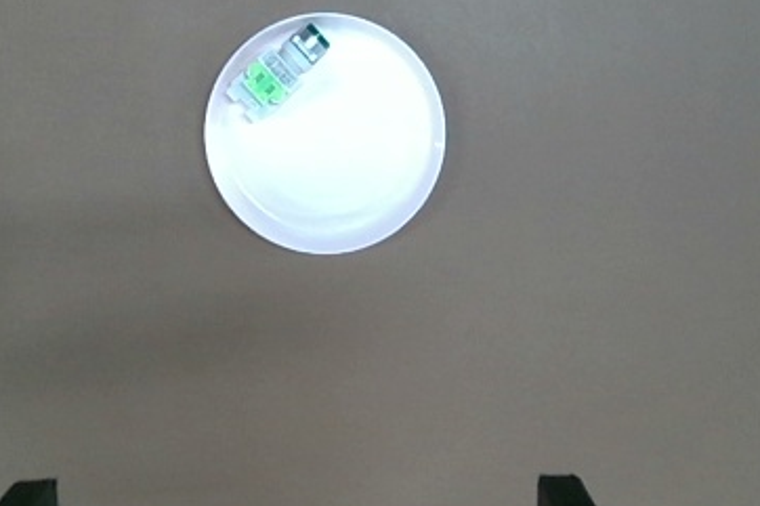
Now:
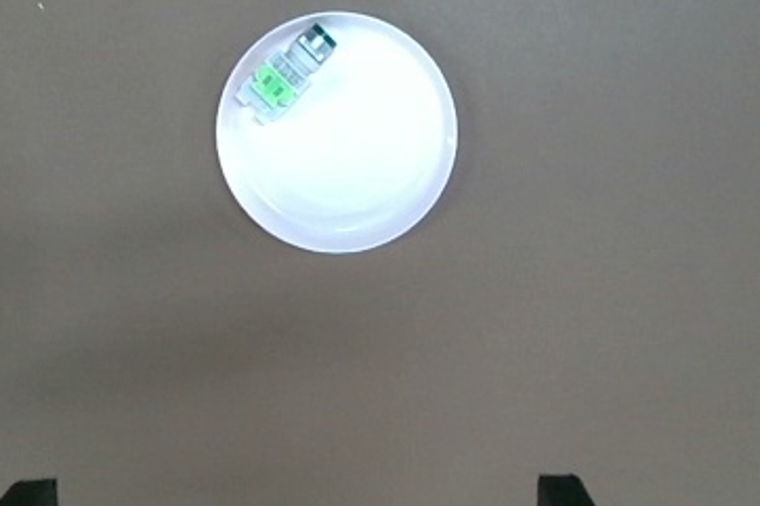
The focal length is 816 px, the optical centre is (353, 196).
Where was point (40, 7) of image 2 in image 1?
out of view
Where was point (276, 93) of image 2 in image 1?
[267, 91]
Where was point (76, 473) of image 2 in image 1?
[49, 469]
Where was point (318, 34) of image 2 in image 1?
[312, 34]
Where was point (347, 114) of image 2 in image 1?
[337, 115]
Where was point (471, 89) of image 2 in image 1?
[460, 96]
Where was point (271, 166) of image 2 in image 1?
[258, 164]
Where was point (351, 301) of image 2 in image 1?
[332, 302]
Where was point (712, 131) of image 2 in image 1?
[693, 148]
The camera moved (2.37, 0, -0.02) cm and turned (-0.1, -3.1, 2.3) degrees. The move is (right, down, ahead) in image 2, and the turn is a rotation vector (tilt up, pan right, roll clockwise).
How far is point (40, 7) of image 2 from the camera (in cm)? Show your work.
In image 1: out of view, so can't triangulate
Estimated depth ≈ 63.1 cm
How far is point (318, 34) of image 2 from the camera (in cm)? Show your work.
In image 1: (312, 34)
Lens distortion: small
Corrected for the turn = (312, 34) rotated by (0.1, 3.1, -2.3) degrees = (350, 34)
Parallax in x = 350 − 318 = 32 px
Pixels from centre = 350 − 353 = -3 px
Depth = (focal length × move right − pixels from centre × move ahead) ÷ parallax = (816 × 2.37 − (-3) × (-0.02)) ÷ 32 = (1933.92 − 0.06) ÷ 32 = 1933.86 ÷ 32 = 60.4 cm
